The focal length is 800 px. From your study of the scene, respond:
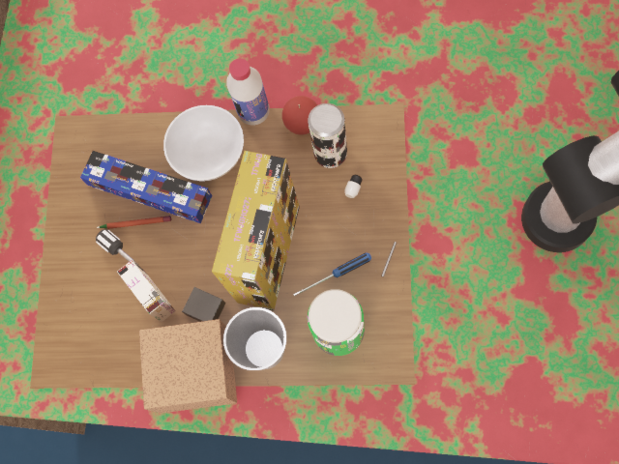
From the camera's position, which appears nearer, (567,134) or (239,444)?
(567,134)

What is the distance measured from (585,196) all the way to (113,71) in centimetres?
79.4

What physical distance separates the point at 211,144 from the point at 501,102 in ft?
1.55

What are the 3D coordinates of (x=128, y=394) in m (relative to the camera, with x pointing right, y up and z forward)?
(-0.272, -0.244, 1.200)

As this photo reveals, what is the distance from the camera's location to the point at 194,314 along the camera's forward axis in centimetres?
119.4

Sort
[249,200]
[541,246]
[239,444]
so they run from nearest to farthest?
[249,200], [541,246], [239,444]

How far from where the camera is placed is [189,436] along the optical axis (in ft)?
6.52

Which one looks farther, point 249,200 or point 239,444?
point 239,444

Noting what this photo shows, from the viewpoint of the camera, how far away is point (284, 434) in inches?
45.93

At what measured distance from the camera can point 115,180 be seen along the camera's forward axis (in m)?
1.26

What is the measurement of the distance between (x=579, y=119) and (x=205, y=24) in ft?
2.09

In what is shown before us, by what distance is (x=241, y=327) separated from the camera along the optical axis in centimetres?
115.3

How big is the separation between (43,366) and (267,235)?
17.40 inches

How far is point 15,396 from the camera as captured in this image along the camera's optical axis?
121.2 cm

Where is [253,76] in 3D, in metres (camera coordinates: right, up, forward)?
(-0.083, 0.232, 1.197)

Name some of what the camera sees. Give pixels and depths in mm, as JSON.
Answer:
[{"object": "pen", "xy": [136, 222], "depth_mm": 1265}, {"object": "box", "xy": [146, 291], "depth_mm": 1167}, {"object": "cup", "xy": [255, 339], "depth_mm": 1203}]

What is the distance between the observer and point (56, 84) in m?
1.36

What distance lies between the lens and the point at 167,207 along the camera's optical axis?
4.061 ft
